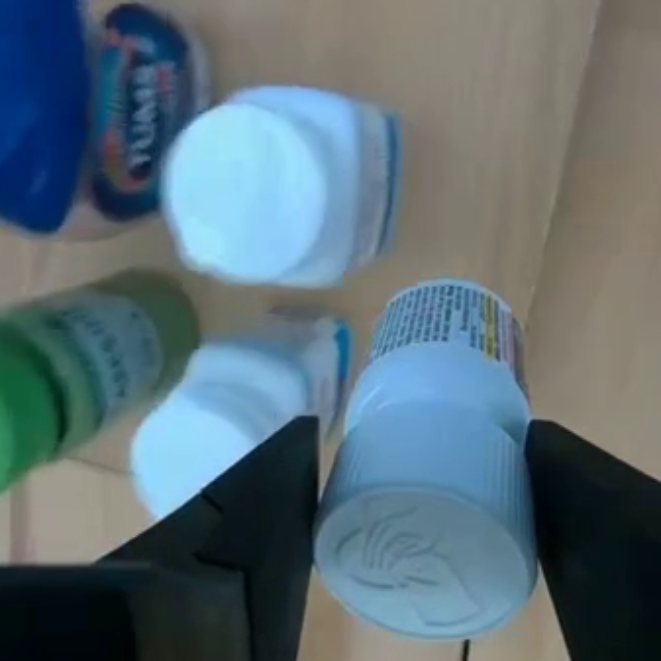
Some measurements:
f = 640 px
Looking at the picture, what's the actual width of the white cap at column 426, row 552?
29 millimetres.

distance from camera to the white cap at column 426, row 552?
87 millimetres.

